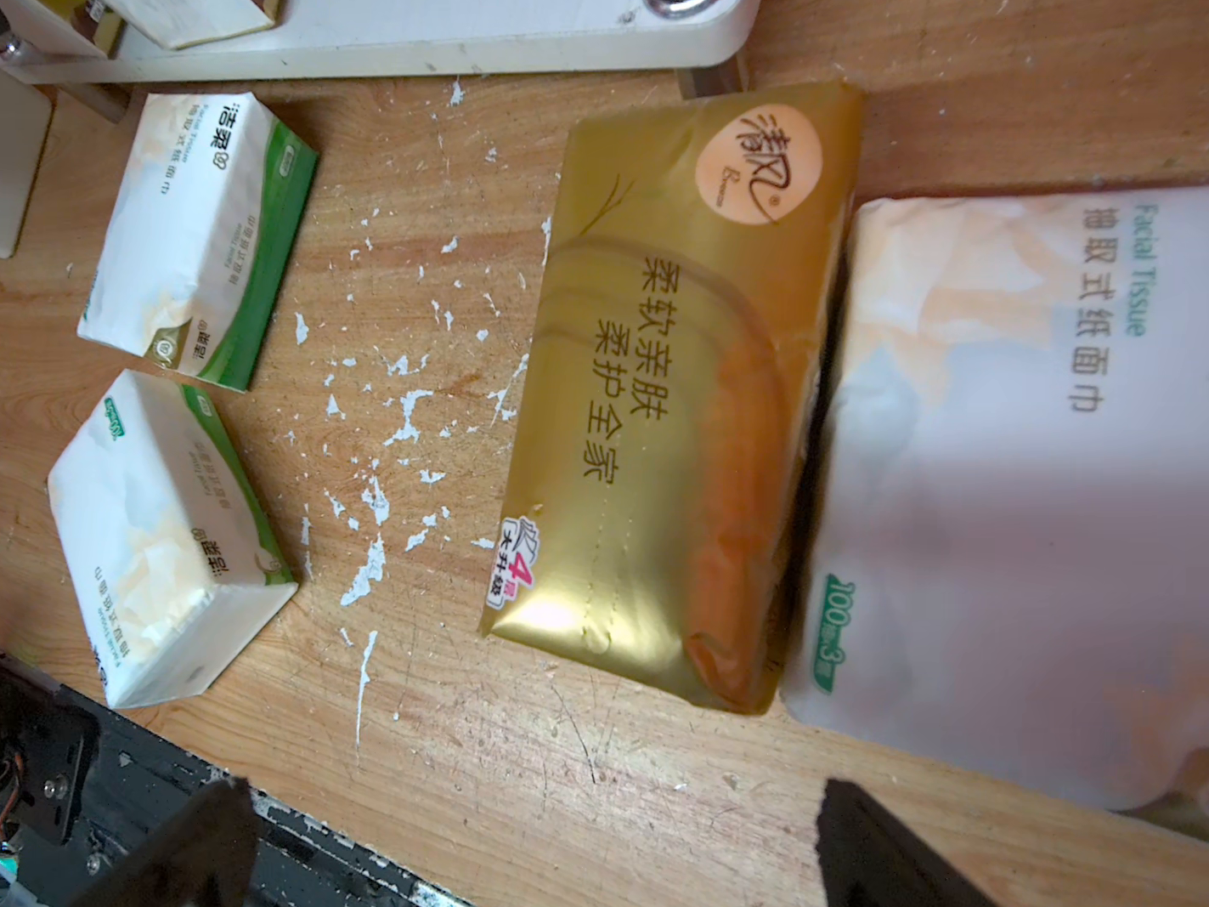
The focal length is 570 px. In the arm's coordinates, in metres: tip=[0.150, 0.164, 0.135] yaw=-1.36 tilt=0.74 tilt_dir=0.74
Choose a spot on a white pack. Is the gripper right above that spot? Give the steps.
White pack: at (1068, 479)
Spot straight below the gripper: (690, 692)
Gap right in the picture ≈ 0.096 m
Gap up in the picture ≈ 0.058 m
Picture right, in the arm's axes = (cos(yaw), sin(yaw)) = (cos(-1.36), sin(-1.36)) = (0.209, -0.978)
Picture up, in the arm's axes = (-sin(yaw), cos(yaw)) = (0.978, 0.209)
Move = gap right · picture right + gap up · picture up = 0.096 · (0.209, -0.978) + 0.058 · (0.978, 0.209) = (0.077, -0.082) m
Target = tip + move = (0.150, 0.164) + (0.077, -0.082) = (0.227, 0.082) m
Length of the move = √(0.077² + (-0.082)²) = 0.112 m
Lined up (within 0.02 m)? 0.112 ≥ 0.02, so no
